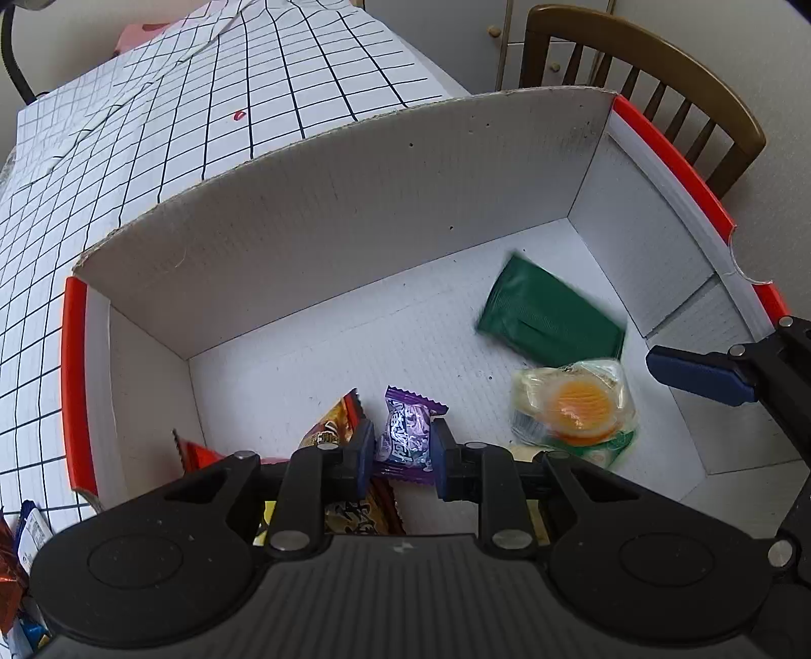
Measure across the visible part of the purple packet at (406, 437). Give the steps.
Actual size: about 3.3 cm
Endpoints: (398, 467), (418, 395)
Apparent size = sqrt((418 - 398)^2 + (467 - 395)^2) = 75 px
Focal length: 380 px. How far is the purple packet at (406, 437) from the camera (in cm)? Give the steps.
Distance = focal length * actual size / apparent size = 380 * 3.3 / 75 = 16.7 cm
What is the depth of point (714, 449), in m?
0.16
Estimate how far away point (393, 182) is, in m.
0.16
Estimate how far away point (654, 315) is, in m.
0.19
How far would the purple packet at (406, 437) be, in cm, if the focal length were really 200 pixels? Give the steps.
Distance = focal length * actual size / apparent size = 200 * 3.3 / 75 = 8.8 cm
